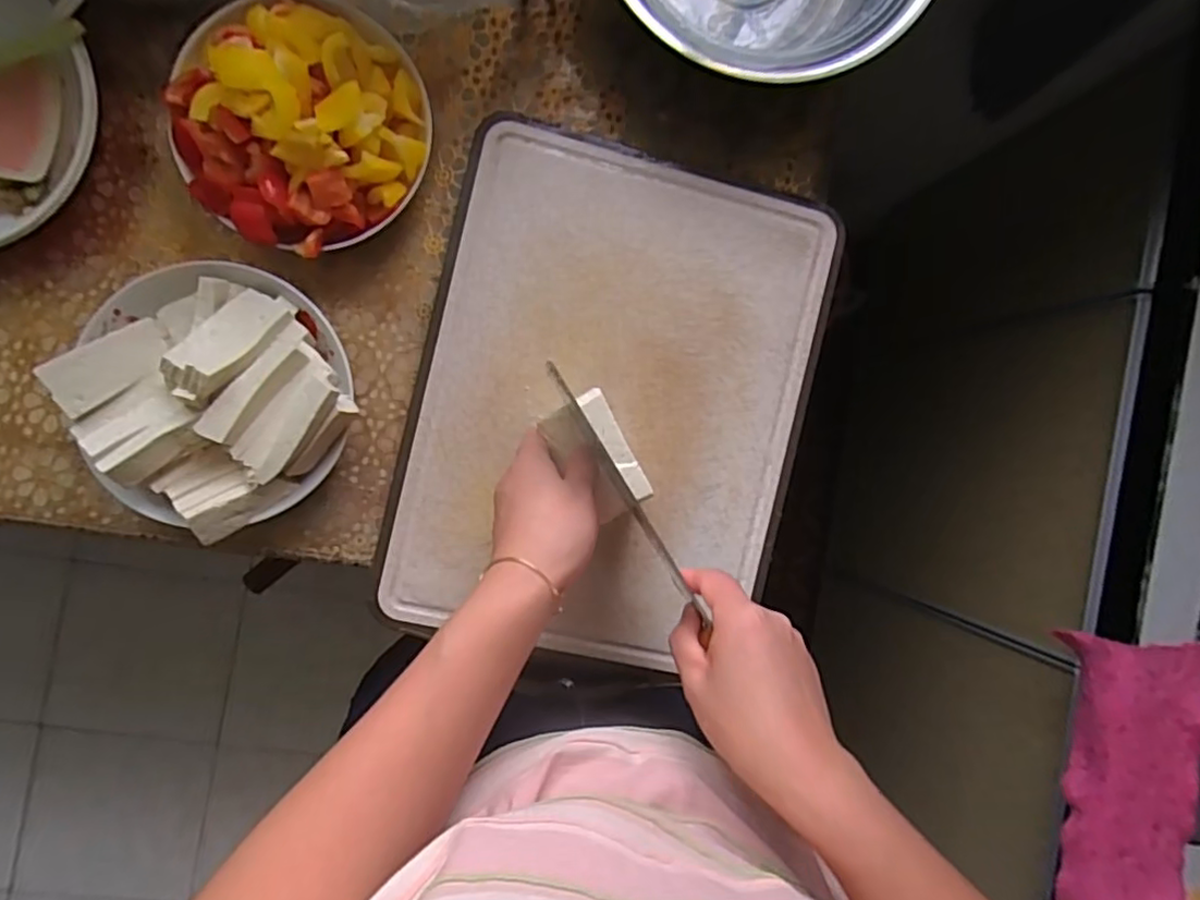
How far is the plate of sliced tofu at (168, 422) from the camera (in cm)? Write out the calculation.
Edge pixels: (88, 468), (333, 327)
Physical size ≈ 19.6 cm
Size in pixels = √((333 − 88)² + (468 − 327)²) = 283 px
Focal length ≈ 660 px
Distance from the camera = focal length × physical size / size in pixels = 660 × 19.6 / 283 = 45.7 cm
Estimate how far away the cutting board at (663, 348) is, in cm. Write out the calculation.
Edge pixels: (660, 161), (544, 650)
Physical size ≈ 39.1 cm
Size in pixels = √((660 − 544)² + (650 − 161)²) = 503 px
Distance from the camera = focal length × physical size / size in pixels = 660 × 39.1 / 503 = 51.3 cm
